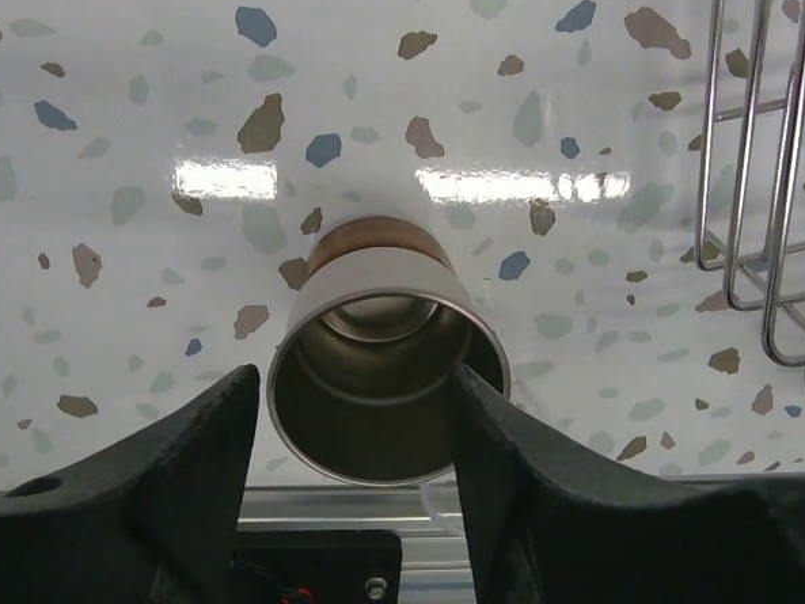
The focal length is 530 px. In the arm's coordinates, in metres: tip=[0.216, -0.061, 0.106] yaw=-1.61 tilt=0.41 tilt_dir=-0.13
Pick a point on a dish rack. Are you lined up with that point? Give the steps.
Dish rack: pixel (771, 261)
Spot straight below the gripper: (354, 247)
Error right in the image ≈ 0.135 m
Error up in the image ≈ 0.020 m (measured in the arm's xy plane; from this camera angle, the point appears below the landing spot)
Image right, in the arm's axes = (cos(yaw), sin(yaw)) = (cos(-1.61), sin(-1.61)) = (-0.039, -0.999)
Image up, in the arm's axes = (-sin(yaw), cos(yaw)) = (0.999, -0.039)
Move = error right × image right + error up × image up = 0.135 × (-0.039, -0.999) + 0.020 × (0.999, -0.039) = (0.015, -0.136) m
Goal = tip + move = (0.216, -0.061) + (0.015, -0.136) = (0.231, -0.197) m
Distance to move = √(0.015² + (-0.136)²) = 0.137 m
Lined up (within 0.02 m)? 0.137 ≥ 0.02, so no
